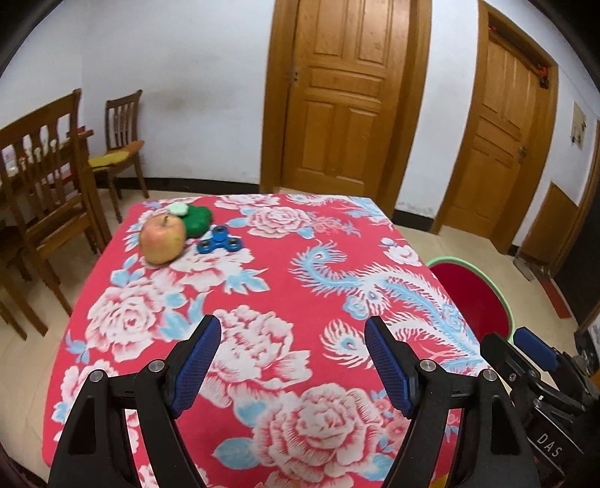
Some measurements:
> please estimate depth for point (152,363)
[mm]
Close to 69 mm.
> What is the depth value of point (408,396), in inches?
Roughly 2.4 in from the viewpoint.
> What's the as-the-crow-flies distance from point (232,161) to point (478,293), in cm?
162.4 cm
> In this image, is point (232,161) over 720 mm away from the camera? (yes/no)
yes
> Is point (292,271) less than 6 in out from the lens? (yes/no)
no
